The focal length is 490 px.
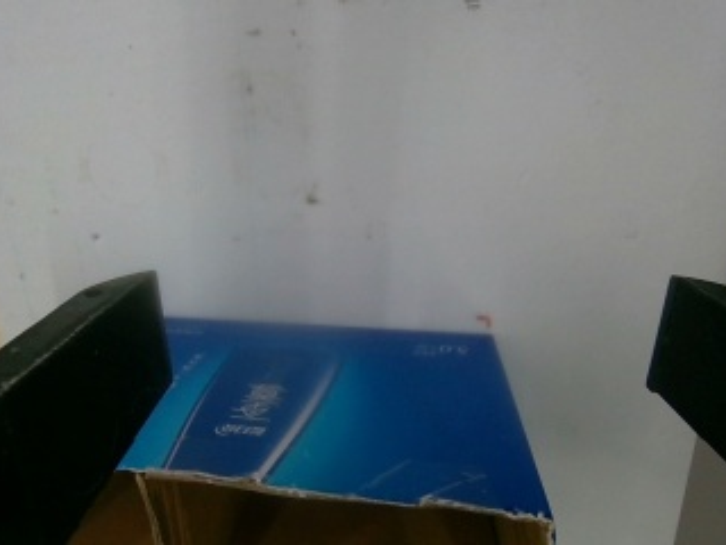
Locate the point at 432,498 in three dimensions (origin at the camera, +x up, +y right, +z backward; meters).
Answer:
(-0.081, 0.025, -0.176)

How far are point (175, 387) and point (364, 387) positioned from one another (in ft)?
0.313

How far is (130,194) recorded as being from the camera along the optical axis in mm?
323

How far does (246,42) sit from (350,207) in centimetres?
11.5

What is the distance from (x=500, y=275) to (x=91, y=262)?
0.909 ft

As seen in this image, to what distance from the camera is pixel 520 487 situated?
0.183 meters

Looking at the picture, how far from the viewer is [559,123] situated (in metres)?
0.284

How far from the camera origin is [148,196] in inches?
12.69

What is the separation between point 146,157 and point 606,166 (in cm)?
28.3

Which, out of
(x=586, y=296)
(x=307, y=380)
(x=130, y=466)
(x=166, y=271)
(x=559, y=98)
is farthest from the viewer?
(x=166, y=271)

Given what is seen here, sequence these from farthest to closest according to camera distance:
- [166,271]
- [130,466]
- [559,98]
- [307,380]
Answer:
[166,271] > [559,98] > [307,380] > [130,466]

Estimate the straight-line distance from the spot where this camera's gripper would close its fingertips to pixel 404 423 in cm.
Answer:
12.2

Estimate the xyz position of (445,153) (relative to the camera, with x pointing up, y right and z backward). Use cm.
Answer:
(7.1, 4.9, -29.5)

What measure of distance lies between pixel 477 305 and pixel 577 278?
0.063 m

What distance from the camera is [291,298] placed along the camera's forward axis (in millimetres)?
331

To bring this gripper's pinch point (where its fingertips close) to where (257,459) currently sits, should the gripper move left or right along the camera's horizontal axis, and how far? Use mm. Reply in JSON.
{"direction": "left", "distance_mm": 50}

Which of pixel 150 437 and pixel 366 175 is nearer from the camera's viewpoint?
pixel 150 437

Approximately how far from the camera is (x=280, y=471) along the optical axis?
18.8cm

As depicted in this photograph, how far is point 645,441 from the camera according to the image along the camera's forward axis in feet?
1.095

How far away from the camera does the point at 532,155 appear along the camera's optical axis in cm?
29.0

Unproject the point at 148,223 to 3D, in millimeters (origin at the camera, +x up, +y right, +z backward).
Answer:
(33, -144, -328)

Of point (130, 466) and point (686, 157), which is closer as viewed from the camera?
point (130, 466)

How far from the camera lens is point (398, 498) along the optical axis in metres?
0.176

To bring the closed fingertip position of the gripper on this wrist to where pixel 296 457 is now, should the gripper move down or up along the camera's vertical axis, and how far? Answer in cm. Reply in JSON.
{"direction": "down", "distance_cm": 6.6}

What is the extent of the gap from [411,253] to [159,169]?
0.171 meters

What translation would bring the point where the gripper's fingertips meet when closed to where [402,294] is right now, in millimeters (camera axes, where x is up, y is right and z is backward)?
(-6, 17, -209)
